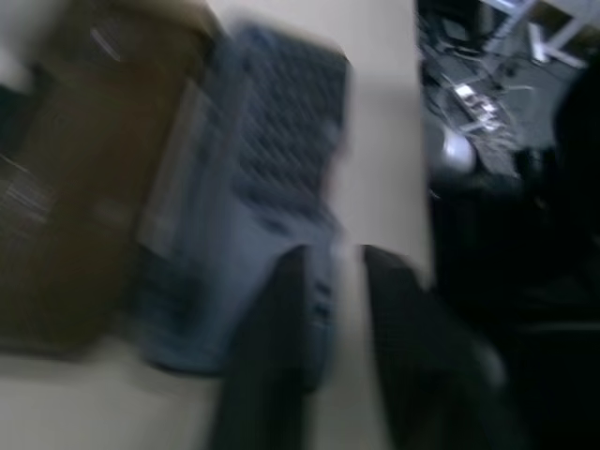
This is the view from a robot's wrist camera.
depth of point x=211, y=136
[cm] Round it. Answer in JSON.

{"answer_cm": 19}

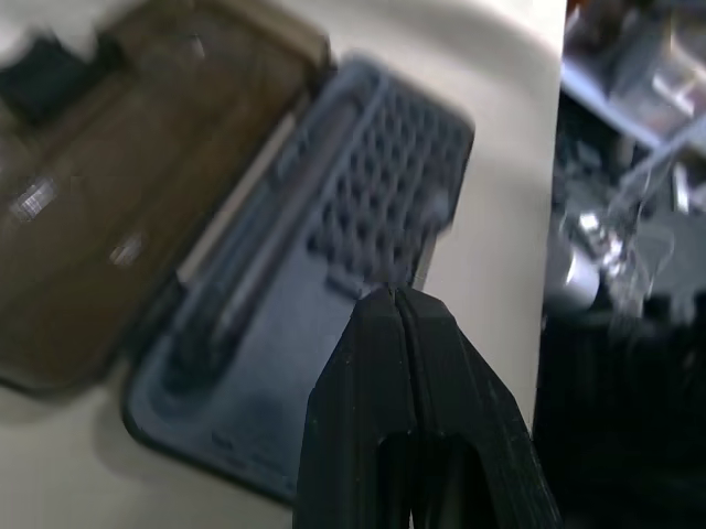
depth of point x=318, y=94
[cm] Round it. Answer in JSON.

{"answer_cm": 21}

